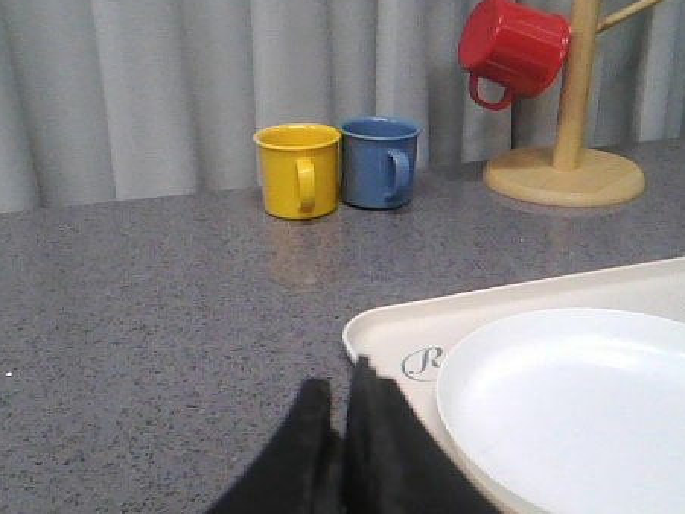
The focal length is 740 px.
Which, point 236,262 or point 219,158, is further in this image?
point 219,158

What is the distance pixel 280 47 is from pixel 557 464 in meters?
0.467

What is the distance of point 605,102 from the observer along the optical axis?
2.682ft

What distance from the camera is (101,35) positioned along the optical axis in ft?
2.075

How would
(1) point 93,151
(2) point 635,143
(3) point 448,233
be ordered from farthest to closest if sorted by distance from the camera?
(2) point 635,143, (1) point 93,151, (3) point 448,233

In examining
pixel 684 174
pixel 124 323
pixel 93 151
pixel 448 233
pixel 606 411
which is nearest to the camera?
pixel 606 411

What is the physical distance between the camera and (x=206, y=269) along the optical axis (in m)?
0.558

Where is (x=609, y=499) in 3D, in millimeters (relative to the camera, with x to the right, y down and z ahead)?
(117, 106, 327)

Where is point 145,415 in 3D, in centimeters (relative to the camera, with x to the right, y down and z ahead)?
(-10.4, 8.4, 39.5)

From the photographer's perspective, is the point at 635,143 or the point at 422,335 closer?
the point at 422,335

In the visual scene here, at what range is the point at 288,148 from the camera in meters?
0.612

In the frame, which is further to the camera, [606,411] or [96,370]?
[96,370]

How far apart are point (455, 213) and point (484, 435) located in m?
0.311

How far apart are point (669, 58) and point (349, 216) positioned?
0.421m

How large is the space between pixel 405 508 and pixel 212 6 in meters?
0.649

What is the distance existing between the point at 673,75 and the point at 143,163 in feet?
1.878

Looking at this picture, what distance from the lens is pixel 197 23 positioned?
66.7 cm

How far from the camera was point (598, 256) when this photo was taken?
1.851 ft

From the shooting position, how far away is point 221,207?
680 mm

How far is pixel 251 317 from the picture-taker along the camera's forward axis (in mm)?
491

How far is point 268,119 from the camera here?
2.312 ft

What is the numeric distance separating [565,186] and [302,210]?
242 millimetres

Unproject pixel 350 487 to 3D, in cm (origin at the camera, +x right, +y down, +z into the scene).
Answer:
(0.1, 3.3, 10.6)
